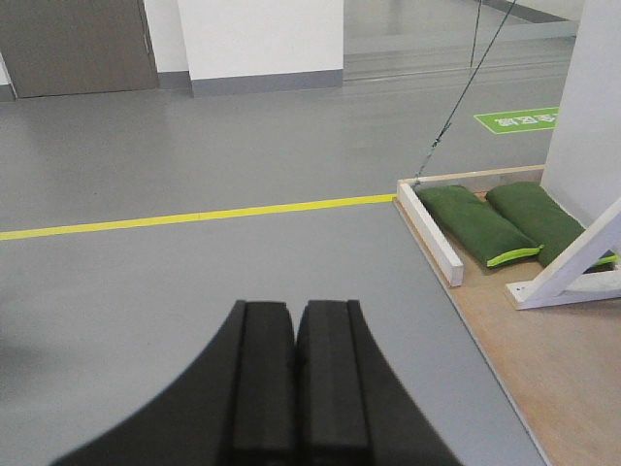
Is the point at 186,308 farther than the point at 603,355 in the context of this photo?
Yes

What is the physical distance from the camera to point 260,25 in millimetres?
2839

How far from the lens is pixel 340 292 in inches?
55.37

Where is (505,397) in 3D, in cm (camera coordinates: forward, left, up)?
(110.0, -47.2, -42.4)

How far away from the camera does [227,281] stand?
4.900ft

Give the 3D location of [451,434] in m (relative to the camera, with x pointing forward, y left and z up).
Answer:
(1.029, -0.328, -0.476)

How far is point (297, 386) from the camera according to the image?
10.5 cm

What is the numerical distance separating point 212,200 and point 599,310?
1350mm

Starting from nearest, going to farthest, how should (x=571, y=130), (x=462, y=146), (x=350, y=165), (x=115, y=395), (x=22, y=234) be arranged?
(x=115, y=395)
(x=571, y=130)
(x=22, y=234)
(x=350, y=165)
(x=462, y=146)

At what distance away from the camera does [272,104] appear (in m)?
2.831

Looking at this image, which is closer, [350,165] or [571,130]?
[571,130]

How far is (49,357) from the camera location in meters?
1.271

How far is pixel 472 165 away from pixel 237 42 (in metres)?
1.586

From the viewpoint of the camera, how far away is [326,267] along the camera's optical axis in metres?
1.525

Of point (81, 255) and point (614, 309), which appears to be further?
point (81, 255)

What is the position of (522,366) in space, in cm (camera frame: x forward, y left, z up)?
(115.5, -53.8, -37.1)

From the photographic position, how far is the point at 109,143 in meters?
2.459

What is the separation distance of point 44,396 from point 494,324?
114.8 cm

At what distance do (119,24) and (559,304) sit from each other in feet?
9.266

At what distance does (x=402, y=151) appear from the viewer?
221.2 cm

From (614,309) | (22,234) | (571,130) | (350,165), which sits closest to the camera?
(614,309)

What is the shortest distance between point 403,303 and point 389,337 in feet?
0.458

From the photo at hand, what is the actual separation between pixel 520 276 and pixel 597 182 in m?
0.408
